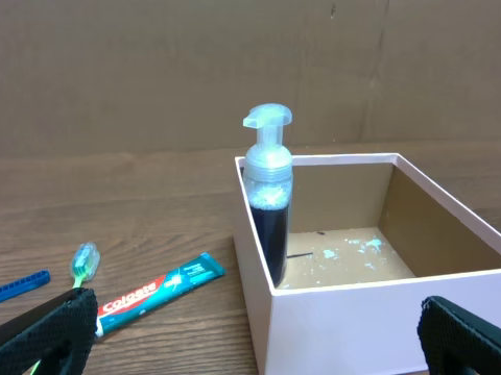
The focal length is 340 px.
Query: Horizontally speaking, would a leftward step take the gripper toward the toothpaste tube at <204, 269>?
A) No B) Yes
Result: B
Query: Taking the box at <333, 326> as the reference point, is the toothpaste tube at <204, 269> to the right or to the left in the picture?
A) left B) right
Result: A
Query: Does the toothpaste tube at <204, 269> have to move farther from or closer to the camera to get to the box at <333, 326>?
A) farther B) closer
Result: B
